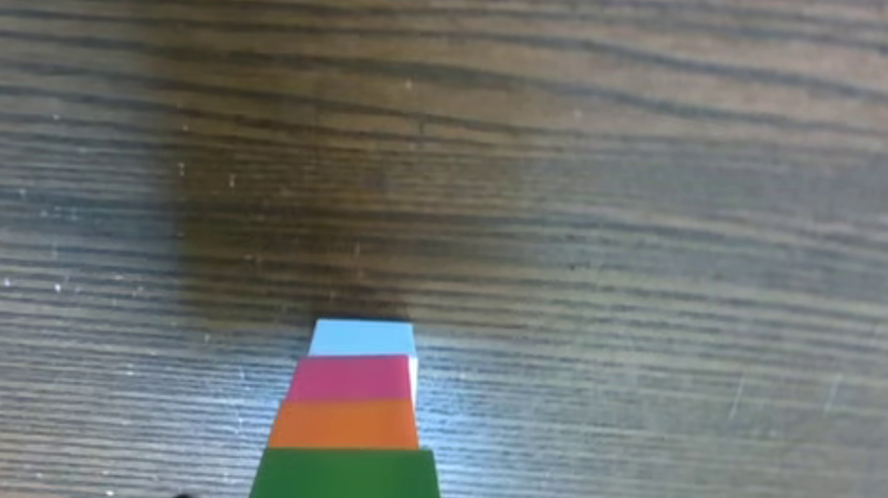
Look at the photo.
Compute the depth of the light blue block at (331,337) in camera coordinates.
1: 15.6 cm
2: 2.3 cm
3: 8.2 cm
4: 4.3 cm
1

